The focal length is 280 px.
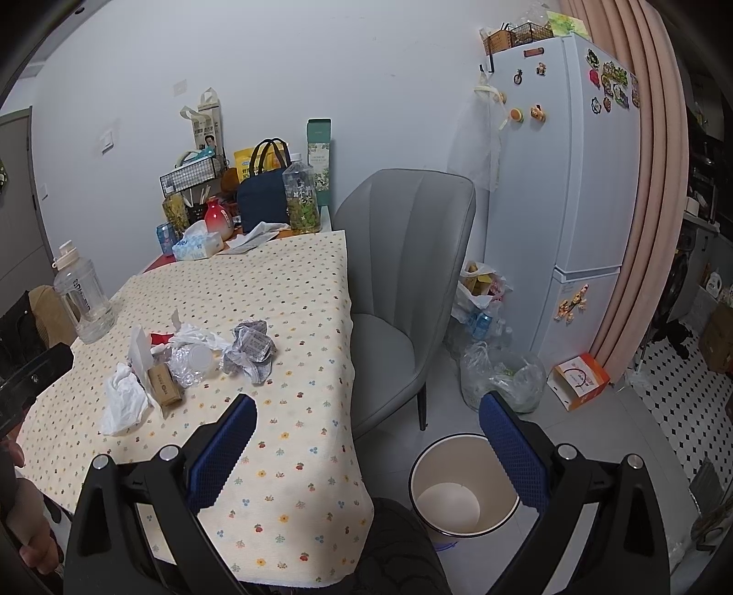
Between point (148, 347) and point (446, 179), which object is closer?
point (148, 347)

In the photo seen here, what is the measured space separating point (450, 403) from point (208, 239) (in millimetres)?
1083

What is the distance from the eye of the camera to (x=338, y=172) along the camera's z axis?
3.446 feet

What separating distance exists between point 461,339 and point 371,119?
3.365ft

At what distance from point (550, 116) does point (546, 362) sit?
998 mm

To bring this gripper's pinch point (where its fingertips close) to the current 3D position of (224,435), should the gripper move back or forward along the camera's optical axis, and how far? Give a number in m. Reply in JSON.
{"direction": "back", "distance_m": 0.050}

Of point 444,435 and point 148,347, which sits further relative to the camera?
point 444,435

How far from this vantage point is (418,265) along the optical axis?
72.3 centimetres

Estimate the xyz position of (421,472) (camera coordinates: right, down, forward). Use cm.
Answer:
(12.3, 35.5, 55.4)

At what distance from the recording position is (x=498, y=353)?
104.8cm

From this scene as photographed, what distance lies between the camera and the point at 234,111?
2.723 feet

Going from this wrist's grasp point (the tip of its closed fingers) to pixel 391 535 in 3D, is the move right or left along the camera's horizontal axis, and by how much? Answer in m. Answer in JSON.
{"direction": "right", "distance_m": 0.032}

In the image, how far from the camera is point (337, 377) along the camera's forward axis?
0.33 m

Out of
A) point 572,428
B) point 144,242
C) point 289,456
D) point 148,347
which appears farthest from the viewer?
point 144,242

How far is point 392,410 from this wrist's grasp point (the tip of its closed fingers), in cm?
56.6

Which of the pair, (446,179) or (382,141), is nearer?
(446,179)

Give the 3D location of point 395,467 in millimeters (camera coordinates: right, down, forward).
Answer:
(103, 555, 905)

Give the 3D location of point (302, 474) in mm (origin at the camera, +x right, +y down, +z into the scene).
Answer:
(-58, 144, 220)

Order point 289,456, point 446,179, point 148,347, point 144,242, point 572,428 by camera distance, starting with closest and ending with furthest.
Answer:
point 289,456 < point 148,347 < point 446,179 < point 572,428 < point 144,242

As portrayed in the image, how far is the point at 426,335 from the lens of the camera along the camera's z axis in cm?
67.4

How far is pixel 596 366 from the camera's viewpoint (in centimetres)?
100.9

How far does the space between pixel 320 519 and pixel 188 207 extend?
43.48 inches

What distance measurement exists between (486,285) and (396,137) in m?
0.77

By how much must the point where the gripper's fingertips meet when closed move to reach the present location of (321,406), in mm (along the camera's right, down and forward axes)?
(-49, 61, 157)

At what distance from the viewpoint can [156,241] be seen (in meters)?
1.05

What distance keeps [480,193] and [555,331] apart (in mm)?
699

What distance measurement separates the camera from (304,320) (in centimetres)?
41.5
